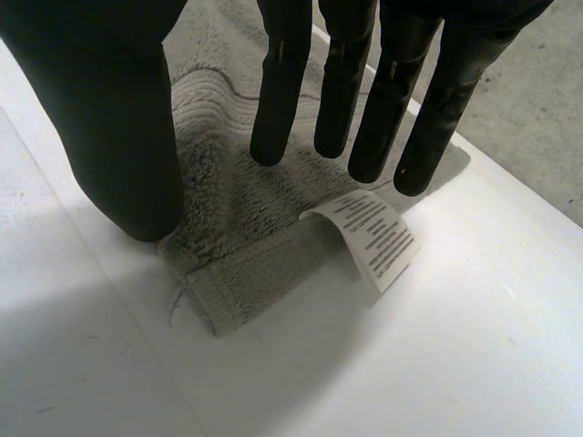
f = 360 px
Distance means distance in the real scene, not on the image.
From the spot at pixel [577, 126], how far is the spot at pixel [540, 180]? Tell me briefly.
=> About 3.0 inches, straight-line.
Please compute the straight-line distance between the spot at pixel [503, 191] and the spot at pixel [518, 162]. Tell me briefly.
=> 4.2 inches
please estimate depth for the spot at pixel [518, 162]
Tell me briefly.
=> Around 19.3 inches.
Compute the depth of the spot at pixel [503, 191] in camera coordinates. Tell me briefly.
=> Estimated at 16.4 inches.
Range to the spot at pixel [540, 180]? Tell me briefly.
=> Roughly 18.8 inches.
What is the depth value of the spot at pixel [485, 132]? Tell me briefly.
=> About 19.9 inches from the camera.
